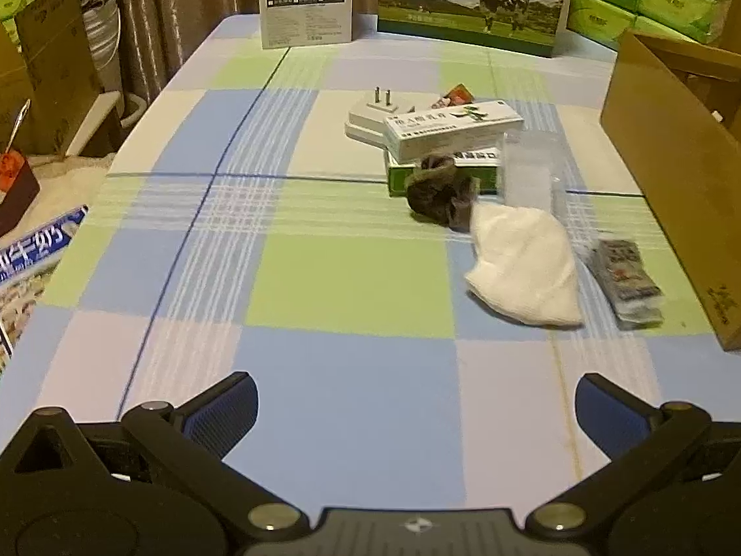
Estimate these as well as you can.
Prompt: Quick check: width of the white cloth located at [523, 275] (cm)? Just the number.
Response: 7.1

Prompt: Guess how far the white cloth located at [523, 275] is from the lens. Measure in cm. Just the number.
Response: 33.6

